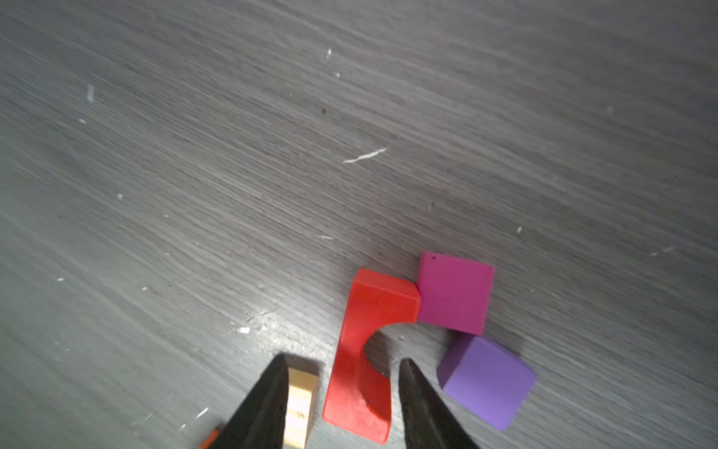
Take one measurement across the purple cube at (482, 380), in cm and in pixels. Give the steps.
Real size ≈ 3.1 cm
Edge pixels: (465, 407), (504, 348)
Apparent size = √((504 - 465)² + (407 - 348)²) = 71 px
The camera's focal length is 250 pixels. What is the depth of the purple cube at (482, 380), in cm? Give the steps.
Distance from the camera = focal length × real size / apparent size = 250 × 3.1 / 71 = 10.9 cm
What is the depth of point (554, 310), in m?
0.120
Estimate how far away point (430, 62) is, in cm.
12.8
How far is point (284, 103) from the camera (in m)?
0.142
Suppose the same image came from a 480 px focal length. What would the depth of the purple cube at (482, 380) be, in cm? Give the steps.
Distance from the camera = focal length × real size / apparent size = 480 × 3.1 / 71 = 21.0 cm
